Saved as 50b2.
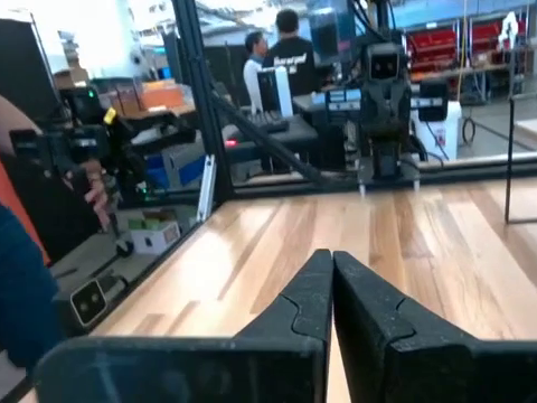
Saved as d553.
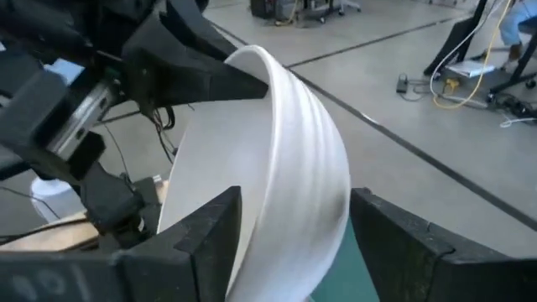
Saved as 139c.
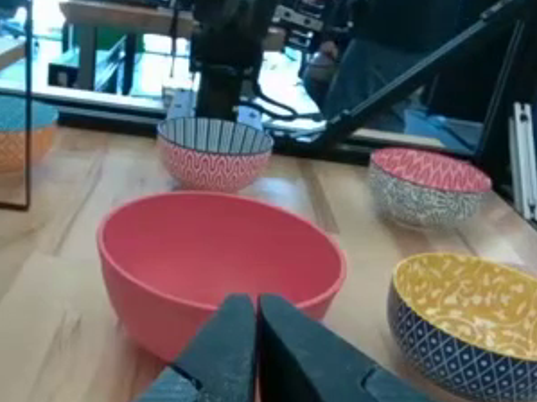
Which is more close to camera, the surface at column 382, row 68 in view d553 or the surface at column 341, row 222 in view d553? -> the surface at column 341, row 222 in view d553
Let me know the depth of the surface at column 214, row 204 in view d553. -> 0.088 m
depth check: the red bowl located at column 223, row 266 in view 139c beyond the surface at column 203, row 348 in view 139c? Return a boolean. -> true
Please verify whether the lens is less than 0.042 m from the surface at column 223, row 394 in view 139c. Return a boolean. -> false
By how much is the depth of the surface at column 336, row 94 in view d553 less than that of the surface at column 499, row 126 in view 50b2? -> 1.616 m
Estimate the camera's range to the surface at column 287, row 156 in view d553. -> 0.092 m
